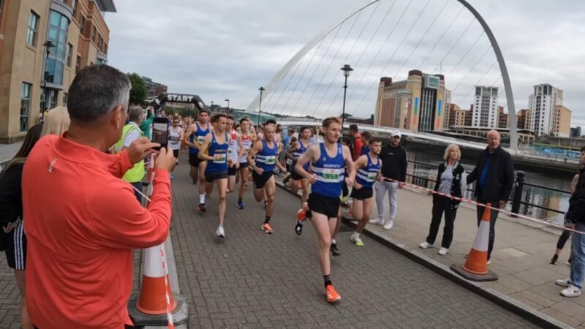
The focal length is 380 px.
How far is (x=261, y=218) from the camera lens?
792 cm

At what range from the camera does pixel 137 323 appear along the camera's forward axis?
3381 mm

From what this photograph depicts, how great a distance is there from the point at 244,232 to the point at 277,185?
587 centimetres

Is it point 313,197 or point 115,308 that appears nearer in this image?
point 115,308

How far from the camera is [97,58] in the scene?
47844 millimetres

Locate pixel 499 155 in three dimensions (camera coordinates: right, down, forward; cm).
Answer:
(313, -14, 574)

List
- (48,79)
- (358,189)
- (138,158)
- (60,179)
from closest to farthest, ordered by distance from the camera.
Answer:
(60,179) → (138,158) → (358,189) → (48,79)

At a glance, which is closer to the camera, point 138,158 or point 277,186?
point 138,158

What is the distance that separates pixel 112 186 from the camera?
132 cm

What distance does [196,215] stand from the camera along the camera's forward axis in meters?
7.77

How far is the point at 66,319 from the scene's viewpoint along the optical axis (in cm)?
142

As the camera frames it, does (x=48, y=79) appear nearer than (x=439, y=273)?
No

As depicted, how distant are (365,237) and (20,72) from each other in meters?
23.6

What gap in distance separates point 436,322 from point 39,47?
29022mm

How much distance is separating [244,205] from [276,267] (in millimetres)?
4078

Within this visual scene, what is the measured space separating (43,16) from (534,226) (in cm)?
2940

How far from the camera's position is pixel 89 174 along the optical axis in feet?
4.33

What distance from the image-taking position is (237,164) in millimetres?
8531

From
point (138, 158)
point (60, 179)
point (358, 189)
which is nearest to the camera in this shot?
point (60, 179)

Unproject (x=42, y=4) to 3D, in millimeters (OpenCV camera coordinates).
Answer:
(-16204, -10415, 24641)

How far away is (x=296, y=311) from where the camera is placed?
396 cm

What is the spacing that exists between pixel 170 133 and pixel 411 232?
8301 millimetres

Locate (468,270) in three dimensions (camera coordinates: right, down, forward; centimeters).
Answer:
(246, 148, 532)
